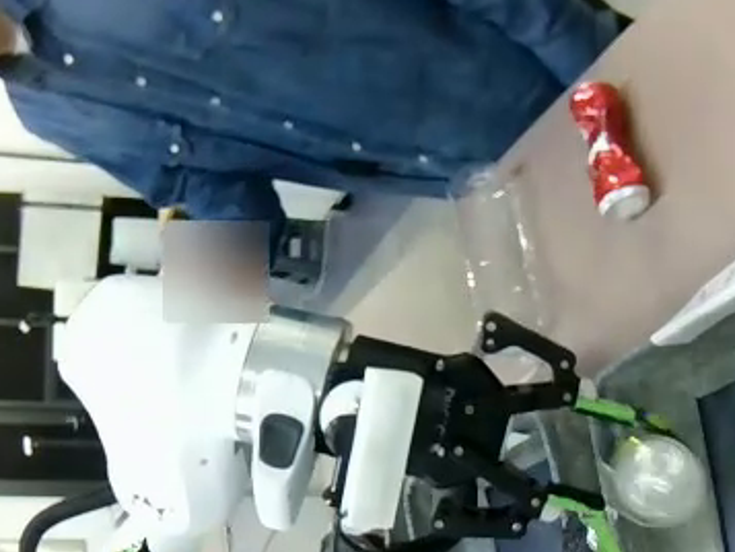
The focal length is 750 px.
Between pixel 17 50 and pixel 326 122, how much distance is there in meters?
0.37

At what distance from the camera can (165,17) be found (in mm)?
743

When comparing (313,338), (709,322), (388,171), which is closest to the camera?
(313,338)

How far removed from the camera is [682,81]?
0.64 meters

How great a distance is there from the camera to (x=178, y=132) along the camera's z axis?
85.9cm

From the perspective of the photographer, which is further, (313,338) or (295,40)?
(295,40)

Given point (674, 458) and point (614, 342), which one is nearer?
point (674, 458)

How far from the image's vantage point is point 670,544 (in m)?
0.56

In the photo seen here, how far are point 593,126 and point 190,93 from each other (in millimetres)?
433

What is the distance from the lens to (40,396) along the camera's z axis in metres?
6.20

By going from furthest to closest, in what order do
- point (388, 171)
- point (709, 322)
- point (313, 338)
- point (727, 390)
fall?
point (388, 171) > point (727, 390) > point (709, 322) > point (313, 338)

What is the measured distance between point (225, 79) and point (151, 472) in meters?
0.50

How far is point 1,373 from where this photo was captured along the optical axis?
6.18m

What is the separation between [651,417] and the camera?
0.59 meters

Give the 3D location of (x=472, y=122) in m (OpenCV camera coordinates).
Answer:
(0.126, -0.186, 0.891)

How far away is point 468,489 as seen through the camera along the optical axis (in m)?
0.44

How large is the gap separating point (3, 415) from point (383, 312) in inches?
232.41

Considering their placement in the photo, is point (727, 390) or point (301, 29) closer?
point (727, 390)

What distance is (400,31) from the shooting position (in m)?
0.81

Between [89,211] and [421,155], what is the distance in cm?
584.1

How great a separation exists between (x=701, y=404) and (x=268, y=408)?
38.3cm

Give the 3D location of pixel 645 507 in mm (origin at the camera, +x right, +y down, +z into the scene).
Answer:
(214, 171, 528)

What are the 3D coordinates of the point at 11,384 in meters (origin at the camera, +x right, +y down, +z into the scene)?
(-3.180, 0.904, 6.164)
